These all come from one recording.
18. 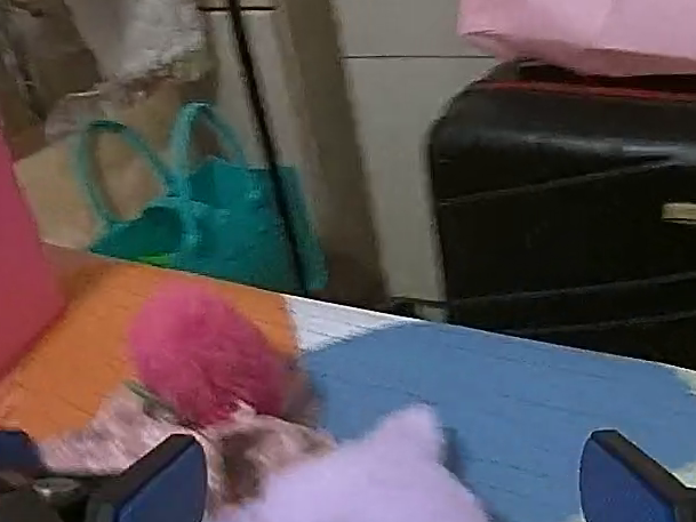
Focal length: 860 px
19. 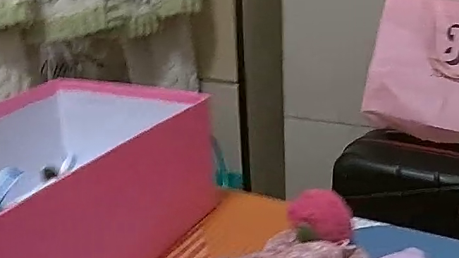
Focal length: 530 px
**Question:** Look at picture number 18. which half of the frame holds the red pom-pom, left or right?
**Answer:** Left

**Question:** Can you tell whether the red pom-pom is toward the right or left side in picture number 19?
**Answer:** Right

